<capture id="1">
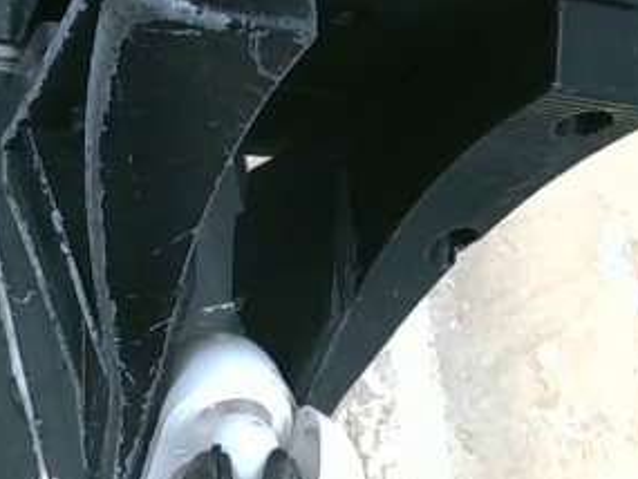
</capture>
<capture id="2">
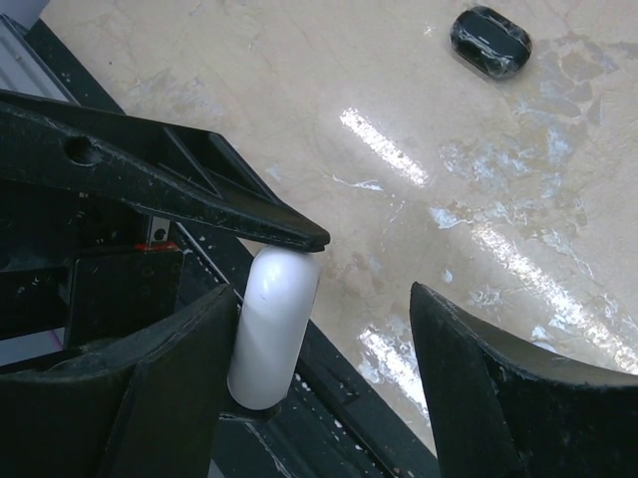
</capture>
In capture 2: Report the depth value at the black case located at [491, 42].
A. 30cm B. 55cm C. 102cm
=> A.
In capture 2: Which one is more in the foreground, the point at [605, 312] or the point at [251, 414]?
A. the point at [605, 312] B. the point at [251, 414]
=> B.
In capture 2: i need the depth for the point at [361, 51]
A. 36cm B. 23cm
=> A.
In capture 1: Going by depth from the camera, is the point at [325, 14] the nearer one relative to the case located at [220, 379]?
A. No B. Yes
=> B.
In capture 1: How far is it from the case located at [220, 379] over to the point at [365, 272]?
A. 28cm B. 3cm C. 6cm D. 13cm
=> B.
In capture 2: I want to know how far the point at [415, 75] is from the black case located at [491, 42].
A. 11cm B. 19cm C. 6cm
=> C.
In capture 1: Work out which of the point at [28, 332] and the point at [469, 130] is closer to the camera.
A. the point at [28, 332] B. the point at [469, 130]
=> B.
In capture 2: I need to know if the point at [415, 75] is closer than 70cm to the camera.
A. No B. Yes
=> B.
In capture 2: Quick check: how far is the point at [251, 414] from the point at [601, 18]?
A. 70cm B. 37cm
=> B.
